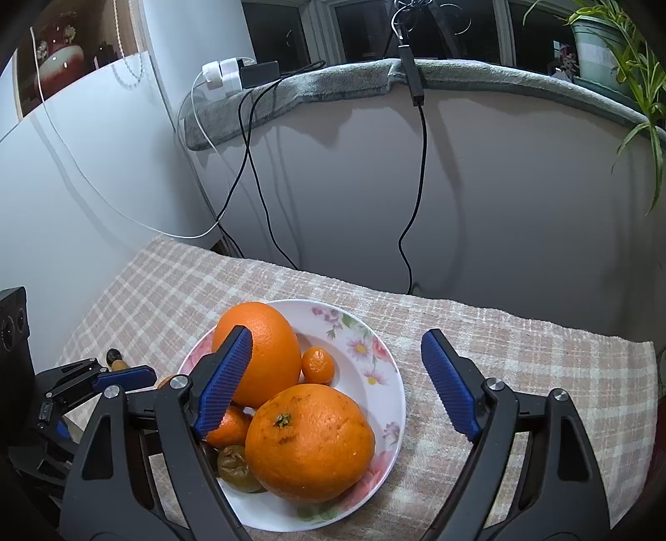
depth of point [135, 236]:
409 mm.
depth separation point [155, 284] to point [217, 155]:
111 mm.
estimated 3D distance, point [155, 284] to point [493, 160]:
492 mm.
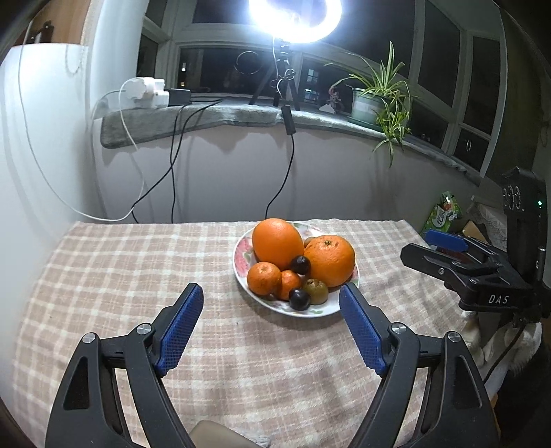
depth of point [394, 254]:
381 mm.
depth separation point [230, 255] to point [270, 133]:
131 mm.
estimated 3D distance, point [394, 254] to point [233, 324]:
339 mm.
